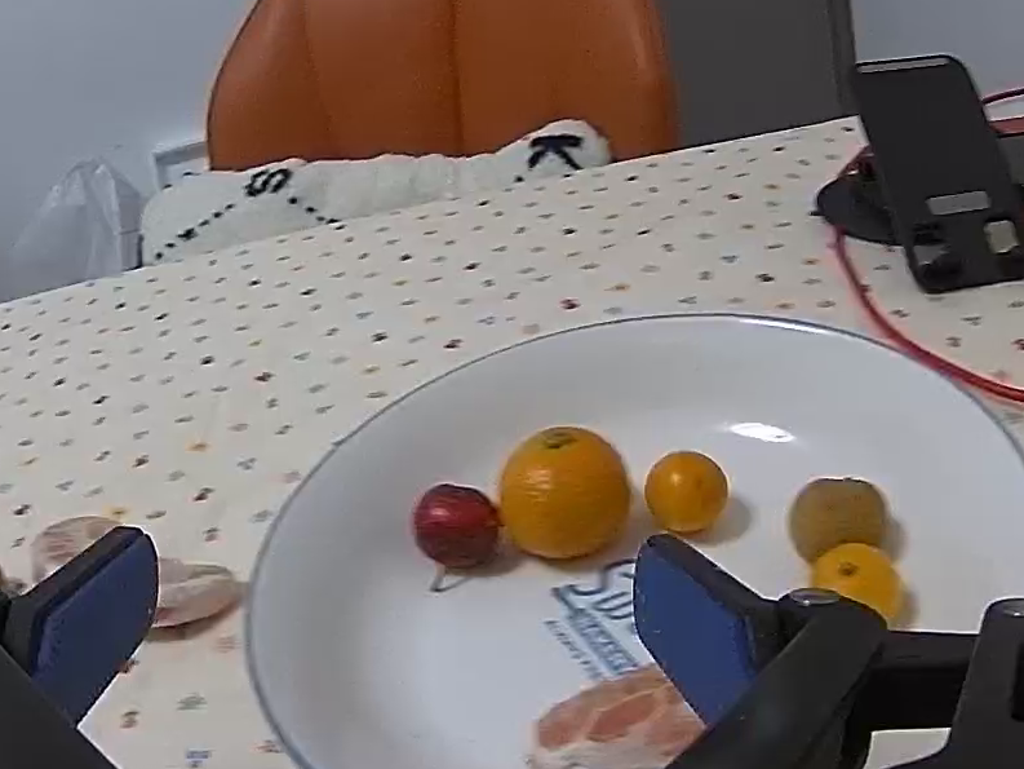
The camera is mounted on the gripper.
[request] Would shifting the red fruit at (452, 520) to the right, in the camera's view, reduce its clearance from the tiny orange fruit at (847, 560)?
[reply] Yes.
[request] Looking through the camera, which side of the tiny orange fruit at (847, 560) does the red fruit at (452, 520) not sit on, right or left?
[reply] Right.
